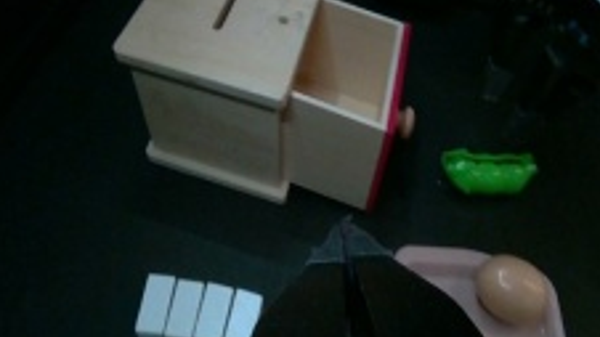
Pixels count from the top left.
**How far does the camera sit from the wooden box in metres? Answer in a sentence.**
The depth at the wooden box is 0.323m.

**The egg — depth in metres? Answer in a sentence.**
The depth of the egg is 0.326m.

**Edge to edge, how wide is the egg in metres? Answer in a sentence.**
The real-world width of the egg is close to 0.054m.

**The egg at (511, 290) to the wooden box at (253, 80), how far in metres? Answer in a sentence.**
The egg at (511, 290) and the wooden box at (253, 80) sit about 0.236m from each other.

